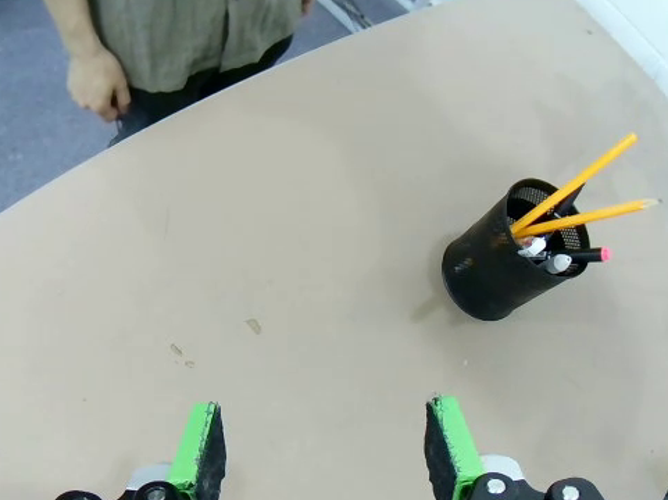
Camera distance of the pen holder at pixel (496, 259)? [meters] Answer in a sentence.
The pen holder at pixel (496, 259) is at a depth of 0.356 m.
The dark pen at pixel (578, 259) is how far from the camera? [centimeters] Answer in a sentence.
The camera sees the dark pen at pixel (578, 259) at a depth of 33.4 cm.
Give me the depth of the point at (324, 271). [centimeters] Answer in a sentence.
Seen from the camera, the point at (324, 271) lies at a depth of 38.8 cm.
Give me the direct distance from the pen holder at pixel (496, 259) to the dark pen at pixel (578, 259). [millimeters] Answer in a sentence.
The direct distance between the pen holder at pixel (496, 259) and the dark pen at pixel (578, 259) works out to 61 mm.
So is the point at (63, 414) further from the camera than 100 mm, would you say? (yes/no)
yes
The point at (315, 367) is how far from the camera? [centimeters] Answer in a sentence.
The estimated depth of the point at (315, 367) from the camera is 35.5 cm.
